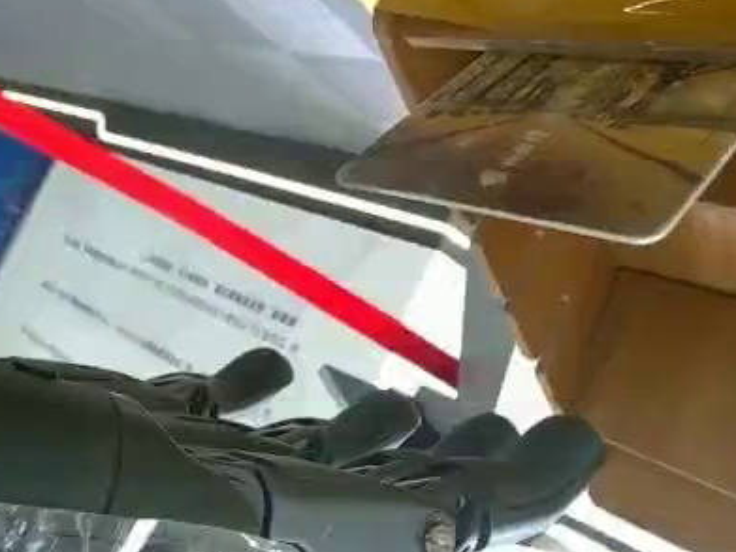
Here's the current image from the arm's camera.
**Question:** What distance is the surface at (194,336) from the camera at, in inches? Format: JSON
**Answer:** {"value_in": 147.2}

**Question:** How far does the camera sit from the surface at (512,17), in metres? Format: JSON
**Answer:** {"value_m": 0.140}

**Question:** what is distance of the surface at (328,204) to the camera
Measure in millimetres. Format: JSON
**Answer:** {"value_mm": 3640}

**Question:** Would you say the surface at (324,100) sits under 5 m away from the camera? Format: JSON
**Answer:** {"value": true}

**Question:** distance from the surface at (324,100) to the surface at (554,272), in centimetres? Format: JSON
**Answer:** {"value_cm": 293.0}

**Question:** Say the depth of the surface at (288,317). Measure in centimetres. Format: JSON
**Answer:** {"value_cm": 349.9}

